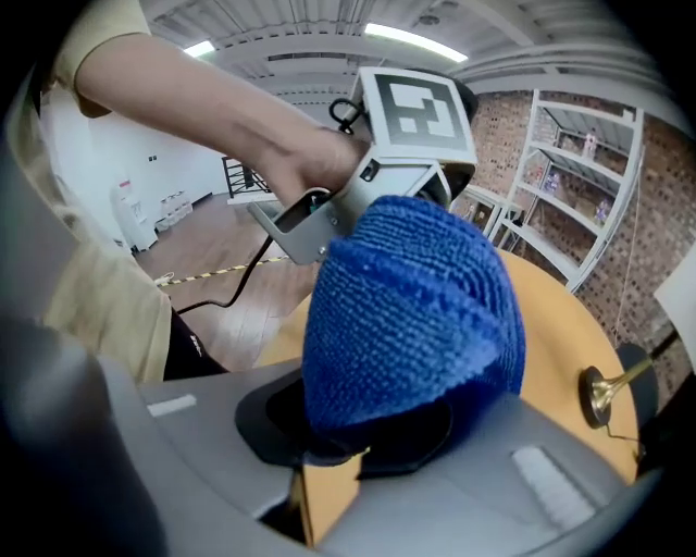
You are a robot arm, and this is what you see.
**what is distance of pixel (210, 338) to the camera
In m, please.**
0.934 m.

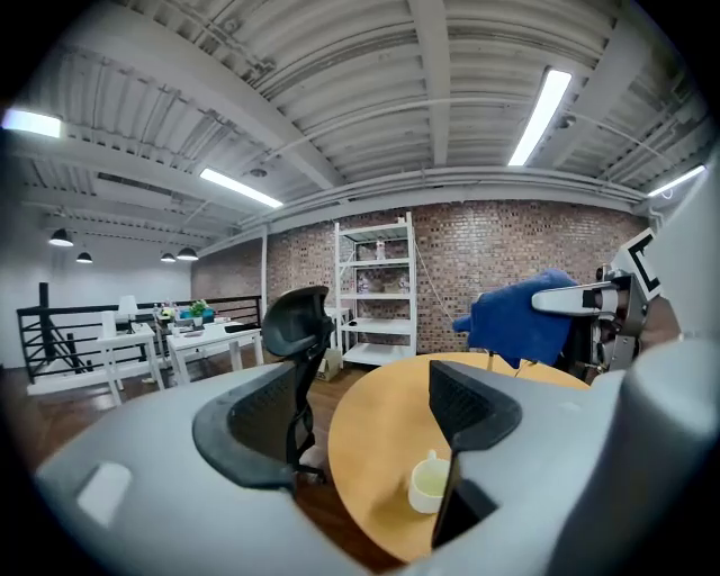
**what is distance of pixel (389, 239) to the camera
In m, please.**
2.475 m.

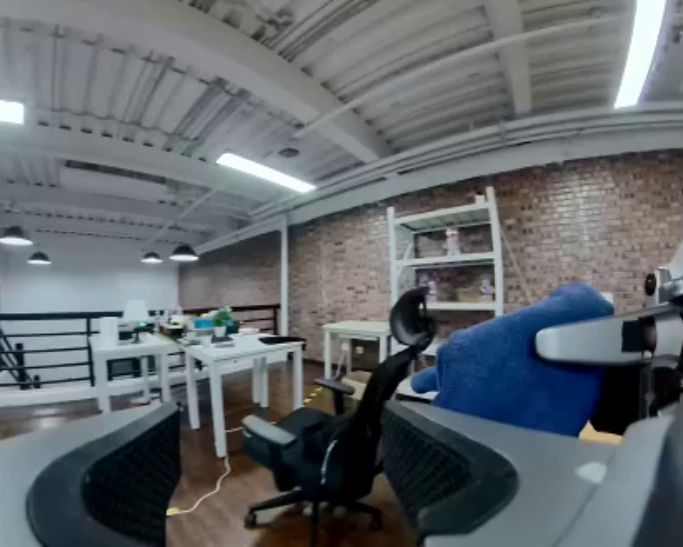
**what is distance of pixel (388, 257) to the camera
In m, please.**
3.208 m.

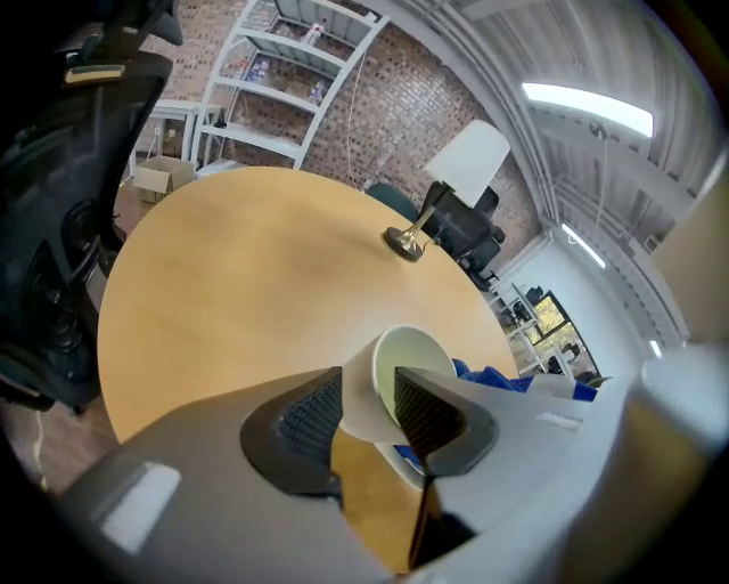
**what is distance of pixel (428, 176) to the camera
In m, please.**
2.097 m.

